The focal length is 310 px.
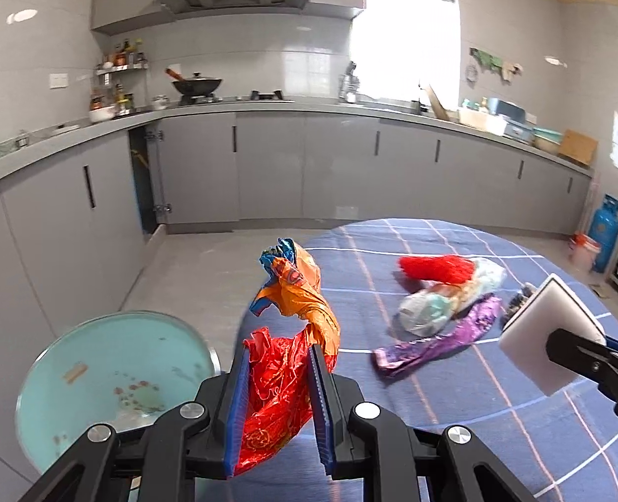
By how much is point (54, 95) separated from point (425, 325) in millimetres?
1918

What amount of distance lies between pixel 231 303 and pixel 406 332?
107.0 centimetres

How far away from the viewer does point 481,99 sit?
7.102 ft

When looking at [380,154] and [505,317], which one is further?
[380,154]

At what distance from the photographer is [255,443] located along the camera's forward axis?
0.10 m

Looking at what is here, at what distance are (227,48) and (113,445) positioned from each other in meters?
2.33

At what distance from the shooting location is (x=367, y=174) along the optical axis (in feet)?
5.94

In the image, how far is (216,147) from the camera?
5.249 ft

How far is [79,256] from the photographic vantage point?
762 mm

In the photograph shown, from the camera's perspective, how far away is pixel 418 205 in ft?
6.41

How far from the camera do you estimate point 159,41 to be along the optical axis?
1.64 meters

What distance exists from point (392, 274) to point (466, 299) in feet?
0.36

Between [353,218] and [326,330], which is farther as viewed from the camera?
[353,218]

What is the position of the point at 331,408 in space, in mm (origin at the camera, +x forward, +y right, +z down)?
(79, 7, 44)

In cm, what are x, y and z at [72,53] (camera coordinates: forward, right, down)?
(112.5, -134.0, -123.9)

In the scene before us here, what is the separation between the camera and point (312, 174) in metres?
1.77

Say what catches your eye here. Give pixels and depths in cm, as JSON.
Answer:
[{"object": "teal bin", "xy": [103, 379], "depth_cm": 30.6}, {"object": "twisted red-and-orange wrapper", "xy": [280, 382], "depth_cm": 11.2}]

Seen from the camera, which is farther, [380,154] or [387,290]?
[380,154]
